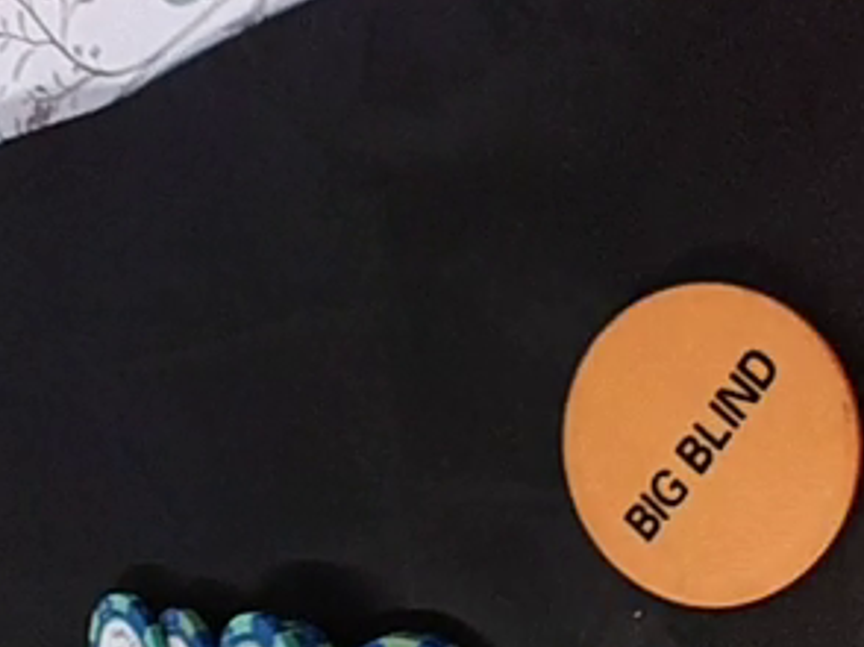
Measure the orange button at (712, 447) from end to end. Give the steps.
Physical size ≈ 4.8 cm
Edge pixels: (712, 286), (712, 604)
Size in the image = 604 - 286 = 318 px
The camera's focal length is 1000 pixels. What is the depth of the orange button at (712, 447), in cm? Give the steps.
Distance from the camera = focal length × physical size / size in the image = 1000 × 4.8 / 318 = 15.1 cm
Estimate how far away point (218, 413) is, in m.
0.217
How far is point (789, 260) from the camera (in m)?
0.138
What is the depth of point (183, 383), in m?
0.226
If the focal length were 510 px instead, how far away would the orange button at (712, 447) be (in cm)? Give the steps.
Distance from the camera = focal length × physical size / size in the image = 510 × 4.8 / 318 = 7.7 cm
